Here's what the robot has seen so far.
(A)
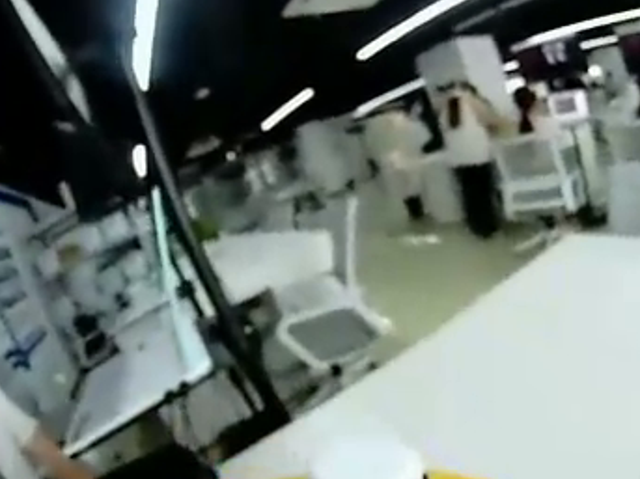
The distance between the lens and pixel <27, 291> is 3.2 m.
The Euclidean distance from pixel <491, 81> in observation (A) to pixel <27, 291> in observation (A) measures 5.0 m.
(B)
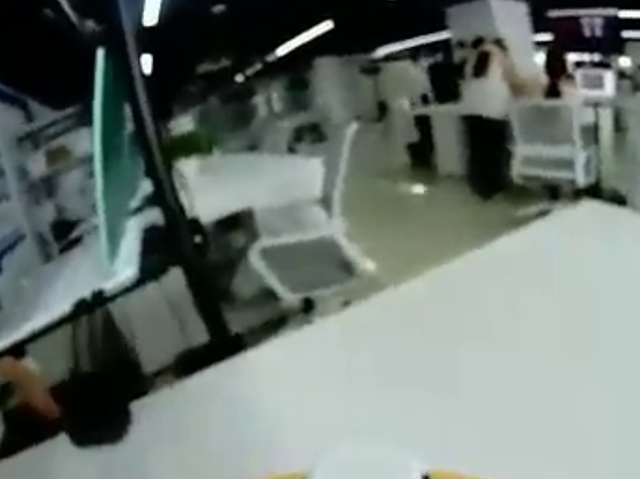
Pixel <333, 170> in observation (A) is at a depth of 4.5 m.
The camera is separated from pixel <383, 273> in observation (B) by 2.2 m.
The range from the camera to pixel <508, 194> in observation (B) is 3.1 m.
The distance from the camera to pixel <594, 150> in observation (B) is 2.4 m.
